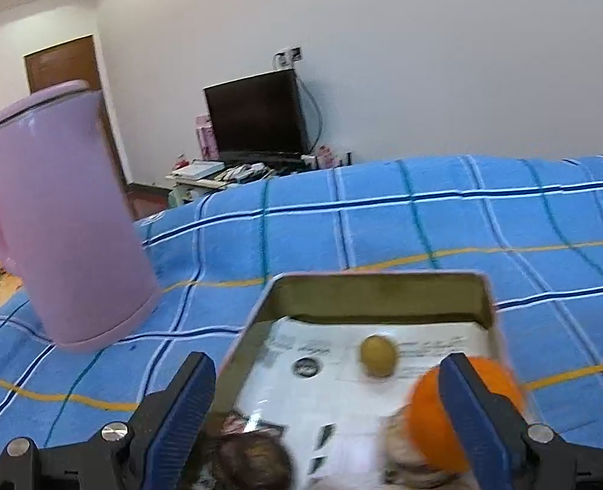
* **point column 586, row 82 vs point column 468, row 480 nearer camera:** point column 468, row 480
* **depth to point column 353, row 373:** 224 mm
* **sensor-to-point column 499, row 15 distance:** 1000 mm
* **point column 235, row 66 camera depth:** 2073 mm
